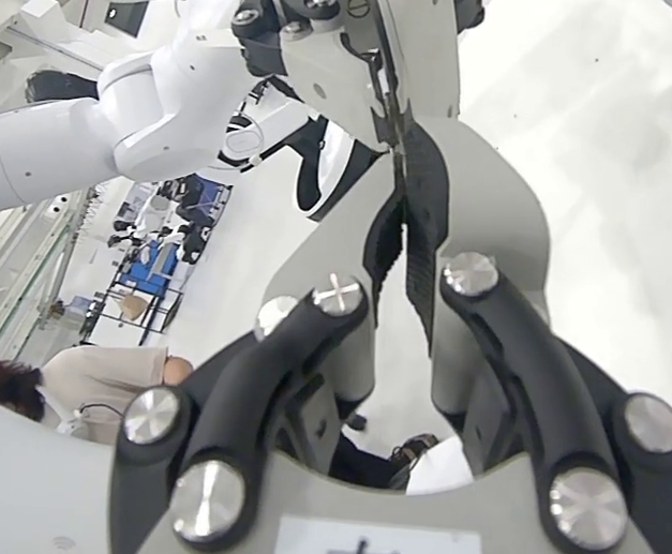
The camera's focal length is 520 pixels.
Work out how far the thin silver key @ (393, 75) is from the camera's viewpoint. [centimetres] Depth: 14.7 cm.
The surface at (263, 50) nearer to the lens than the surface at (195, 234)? yes
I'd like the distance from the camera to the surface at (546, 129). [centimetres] 36.1 cm or so.
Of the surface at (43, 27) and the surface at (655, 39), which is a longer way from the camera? I'd go with the surface at (43, 27).
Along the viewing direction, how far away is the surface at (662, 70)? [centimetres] I'd estimate 26.6 cm.
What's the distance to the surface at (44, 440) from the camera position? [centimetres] Roughly 42.5 cm.
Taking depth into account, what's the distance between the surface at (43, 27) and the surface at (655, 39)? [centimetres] I'd say 603.2 cm.
